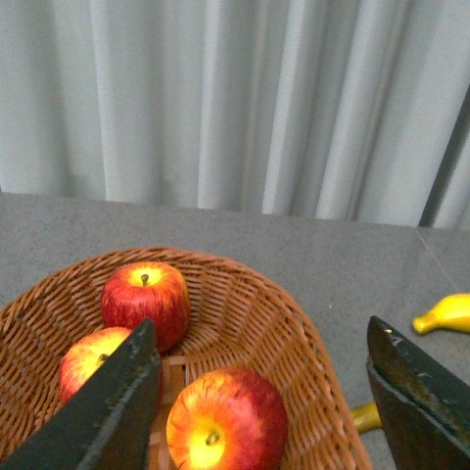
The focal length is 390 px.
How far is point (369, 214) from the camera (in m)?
0.62
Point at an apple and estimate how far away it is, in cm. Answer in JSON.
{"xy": [228, 418], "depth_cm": 21.2}
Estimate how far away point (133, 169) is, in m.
0.58
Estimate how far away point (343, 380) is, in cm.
33.2
